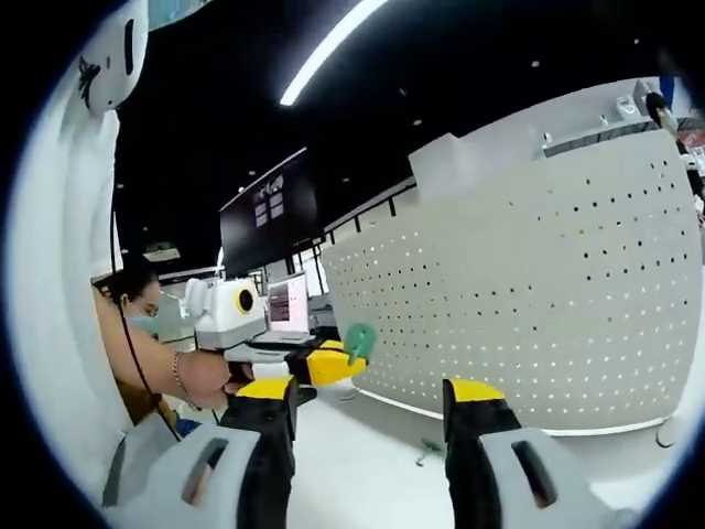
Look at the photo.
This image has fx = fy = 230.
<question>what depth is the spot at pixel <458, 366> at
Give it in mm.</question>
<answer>~319 millimetres</answer>
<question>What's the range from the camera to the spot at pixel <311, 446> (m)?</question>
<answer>~0.333 metres</answer>
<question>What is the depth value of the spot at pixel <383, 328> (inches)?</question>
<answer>~17.2 inches</answer>
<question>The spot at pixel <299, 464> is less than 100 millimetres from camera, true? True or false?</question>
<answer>False</answer>
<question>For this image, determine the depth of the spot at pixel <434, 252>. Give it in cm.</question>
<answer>~33.1 centimetres</answer>
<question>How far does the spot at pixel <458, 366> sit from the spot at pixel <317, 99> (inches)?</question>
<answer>~105.8 inches</answer>
